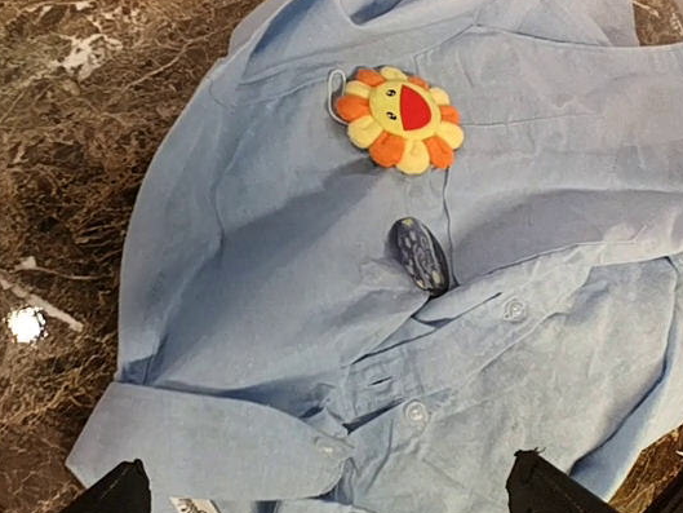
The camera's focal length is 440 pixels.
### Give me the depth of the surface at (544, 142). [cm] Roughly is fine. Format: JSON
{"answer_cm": 26}

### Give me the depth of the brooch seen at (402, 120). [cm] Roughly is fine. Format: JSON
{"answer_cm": 22}

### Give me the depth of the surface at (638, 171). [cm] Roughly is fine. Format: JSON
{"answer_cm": 25}

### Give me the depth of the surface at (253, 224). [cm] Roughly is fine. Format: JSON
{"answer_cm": 21}

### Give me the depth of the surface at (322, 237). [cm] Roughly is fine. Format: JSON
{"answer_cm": 20}

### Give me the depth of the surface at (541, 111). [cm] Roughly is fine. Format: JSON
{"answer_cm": 25}

